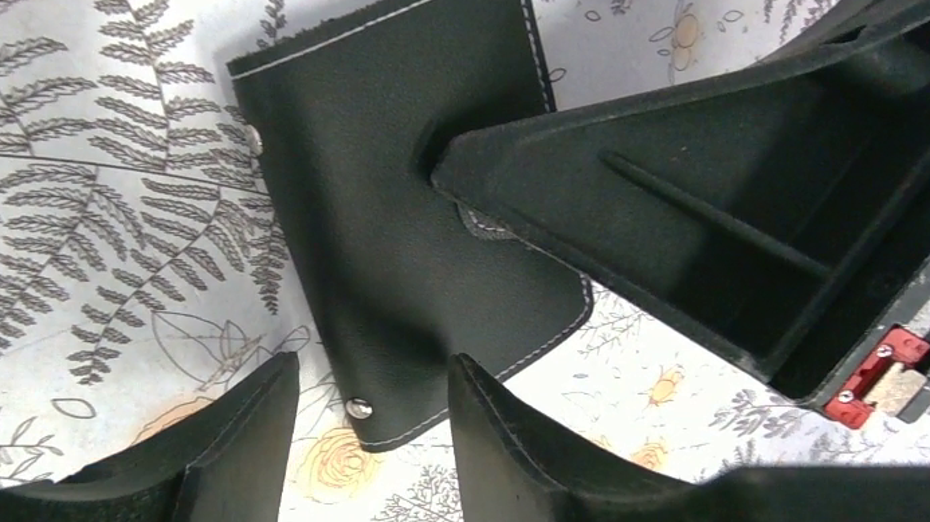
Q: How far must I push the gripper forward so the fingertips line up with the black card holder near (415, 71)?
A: About 1.5 in
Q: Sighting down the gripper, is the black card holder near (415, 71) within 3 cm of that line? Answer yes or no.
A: No
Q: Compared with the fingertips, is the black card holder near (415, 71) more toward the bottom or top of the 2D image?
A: Top
